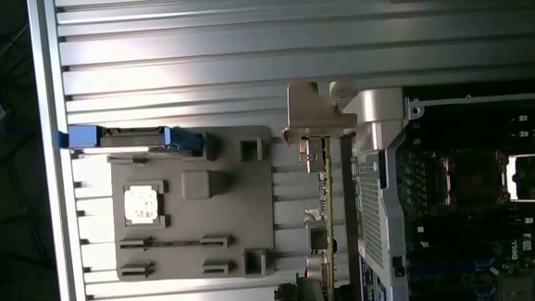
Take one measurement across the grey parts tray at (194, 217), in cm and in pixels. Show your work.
Actual size ≈ 21.6 cm
Opposite edges: (114, 205), (272, 201)
Apparent size = sqrt((272 - 114)^2 + (205 - 201)^2) = 158 px
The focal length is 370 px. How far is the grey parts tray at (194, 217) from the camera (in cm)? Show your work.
Distance from the camera = focal length * actual size / apparent size = 370 * 21.6 / 158 = 50.6 cm
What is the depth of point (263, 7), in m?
0.497
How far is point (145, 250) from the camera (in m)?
0.483
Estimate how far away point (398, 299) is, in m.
0.345
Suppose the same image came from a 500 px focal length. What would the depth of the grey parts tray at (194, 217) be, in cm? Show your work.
Distance from the camera = focal length * actual size / apparent size = 500 * 21.6 / 158 = 68.4 cm
